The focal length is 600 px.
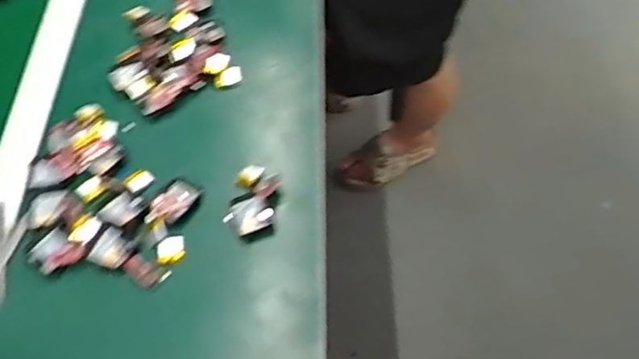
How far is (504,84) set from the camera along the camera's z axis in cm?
167.9

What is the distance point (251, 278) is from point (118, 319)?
116mm

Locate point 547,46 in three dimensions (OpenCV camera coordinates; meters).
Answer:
(0.633, -0.370, 1.666)

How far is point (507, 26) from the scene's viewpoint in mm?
1656

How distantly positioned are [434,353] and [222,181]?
0.903 metres

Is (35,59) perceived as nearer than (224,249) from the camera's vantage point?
No

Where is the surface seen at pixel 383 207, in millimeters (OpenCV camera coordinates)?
(141, 62, 1332)

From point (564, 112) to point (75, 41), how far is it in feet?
4.575

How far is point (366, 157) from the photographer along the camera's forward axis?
1360mm

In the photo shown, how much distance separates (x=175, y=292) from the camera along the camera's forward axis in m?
0.527

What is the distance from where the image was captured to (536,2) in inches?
65.41

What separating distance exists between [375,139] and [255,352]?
0.914 metres

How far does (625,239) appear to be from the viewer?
4.697ft

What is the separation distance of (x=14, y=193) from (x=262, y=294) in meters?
0.271

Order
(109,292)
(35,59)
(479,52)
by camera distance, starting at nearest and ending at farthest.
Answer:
(109,292) < (35,59) < (479,52)

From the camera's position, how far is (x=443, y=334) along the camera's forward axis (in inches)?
52.77

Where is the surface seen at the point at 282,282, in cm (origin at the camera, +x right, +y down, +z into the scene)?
(-3.3, 9.1, 52.8)

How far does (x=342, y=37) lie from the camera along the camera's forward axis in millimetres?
893

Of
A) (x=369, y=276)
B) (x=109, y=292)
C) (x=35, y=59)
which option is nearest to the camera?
(x=109, y=292)

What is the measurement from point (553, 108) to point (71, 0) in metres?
1.377

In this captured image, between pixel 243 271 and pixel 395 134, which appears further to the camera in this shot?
pixel 395 134

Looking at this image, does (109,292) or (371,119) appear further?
(371,119)

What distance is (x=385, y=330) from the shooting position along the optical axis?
1223mm
